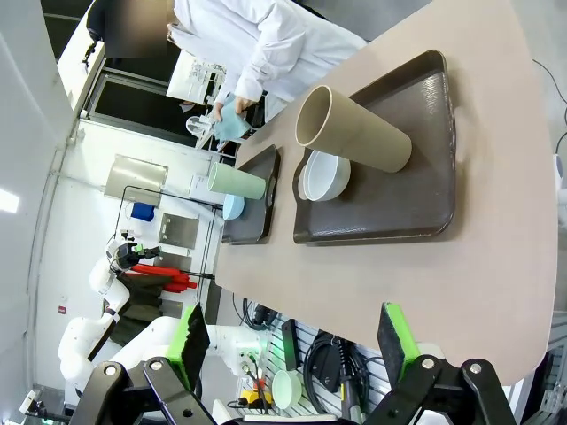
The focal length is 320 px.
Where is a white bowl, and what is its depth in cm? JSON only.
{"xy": [335, 176], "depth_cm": 52.5}
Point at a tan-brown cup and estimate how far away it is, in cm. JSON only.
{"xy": [333, 126], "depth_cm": 37.3}
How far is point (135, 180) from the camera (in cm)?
390.7
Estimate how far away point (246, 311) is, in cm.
116.2
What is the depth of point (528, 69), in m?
0.279
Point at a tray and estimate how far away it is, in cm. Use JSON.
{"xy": [406, 204], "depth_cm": 44.4}
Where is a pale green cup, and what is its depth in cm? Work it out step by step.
Location: (229, 181)
Opposite edges: (234, 194), (239, 170)
Size in pixels = √((239 - 234)² + (194 - 170)²) = 25 px
True size ≈ 7.1 cm
Depth = focal length × true size / size in pixels = 320 × 7.1 / 25 = 90.9 cm
